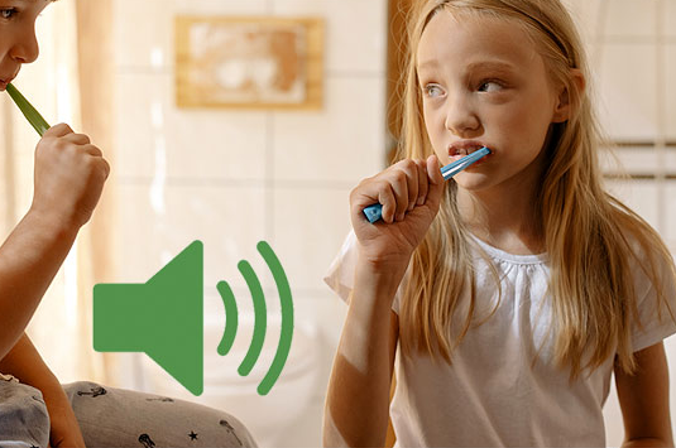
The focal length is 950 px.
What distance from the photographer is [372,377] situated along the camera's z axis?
663mm

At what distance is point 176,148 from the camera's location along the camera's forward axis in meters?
1.81

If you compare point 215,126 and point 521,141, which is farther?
point 215,126

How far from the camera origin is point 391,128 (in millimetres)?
1795

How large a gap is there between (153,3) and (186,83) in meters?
0.16

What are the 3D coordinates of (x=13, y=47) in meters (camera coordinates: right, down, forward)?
(-0.19, -0.10, 0.56)

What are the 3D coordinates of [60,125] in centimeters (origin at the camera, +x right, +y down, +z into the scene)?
(-16, -6, 54)

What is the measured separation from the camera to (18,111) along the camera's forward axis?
1.18m

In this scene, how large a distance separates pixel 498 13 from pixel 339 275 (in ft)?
0.79

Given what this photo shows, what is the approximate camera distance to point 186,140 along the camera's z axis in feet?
5.93

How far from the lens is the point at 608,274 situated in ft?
2.50

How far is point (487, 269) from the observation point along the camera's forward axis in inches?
29.9

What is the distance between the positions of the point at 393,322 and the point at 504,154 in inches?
6.4

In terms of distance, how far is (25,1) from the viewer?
55 cm

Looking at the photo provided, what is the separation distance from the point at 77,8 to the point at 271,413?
0.76 meters

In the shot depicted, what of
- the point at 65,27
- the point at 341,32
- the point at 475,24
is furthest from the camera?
the point at 341,32

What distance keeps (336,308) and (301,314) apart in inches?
2.9

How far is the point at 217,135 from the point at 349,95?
10.3 inches

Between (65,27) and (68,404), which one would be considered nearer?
(68,404)

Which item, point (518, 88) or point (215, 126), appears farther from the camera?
point (215, 126)

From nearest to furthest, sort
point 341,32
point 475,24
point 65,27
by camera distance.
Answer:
point 475,24 < point 65,27 < point 341,32

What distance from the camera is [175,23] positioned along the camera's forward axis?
5.80ft

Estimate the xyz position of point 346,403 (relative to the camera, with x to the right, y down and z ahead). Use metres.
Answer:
(0.01, 0.13, 0.68)
